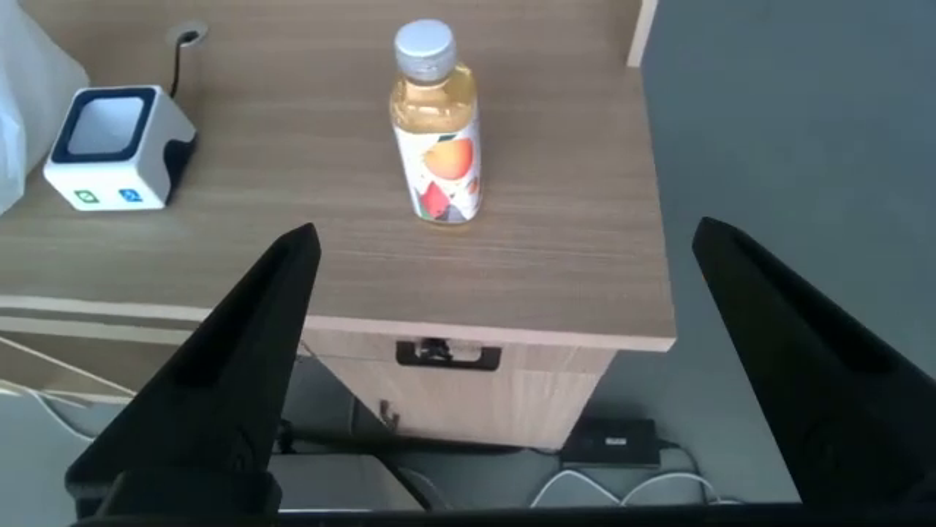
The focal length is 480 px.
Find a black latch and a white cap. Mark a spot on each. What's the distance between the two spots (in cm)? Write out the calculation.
Black latch: at (426, 352), depth ≈ 47.5 cm
White cap: at (426, 50), depth ≈ 30.7 cm
Gap across the image ≈ 22.5 cm
Depth gap = 47.5 − 30.7 = 16.8 cm
Total distance = √(gap across the image² + depth gap²) = √(22.5² + 16.8²) = 28.1 cm
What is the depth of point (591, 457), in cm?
99.3
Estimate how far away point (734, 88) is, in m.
1.554
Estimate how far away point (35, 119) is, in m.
0.510
